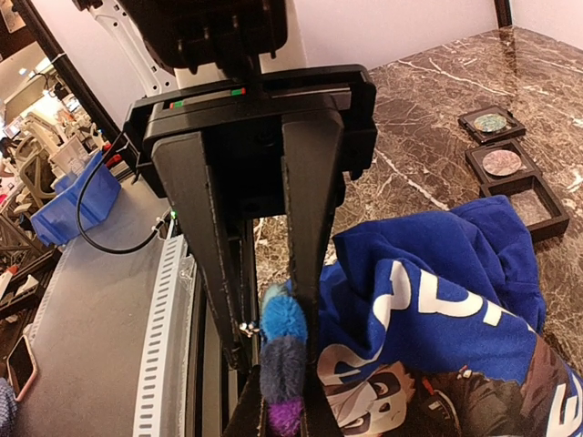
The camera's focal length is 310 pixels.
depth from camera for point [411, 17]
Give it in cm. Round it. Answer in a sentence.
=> From the lens, point [411, 17] is about 53cm away.
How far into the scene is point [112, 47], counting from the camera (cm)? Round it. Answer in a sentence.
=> Point [112, 47] sits 54cm from the camera.
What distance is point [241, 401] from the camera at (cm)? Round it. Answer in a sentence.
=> The depth of point [241, 401] is 7cm.
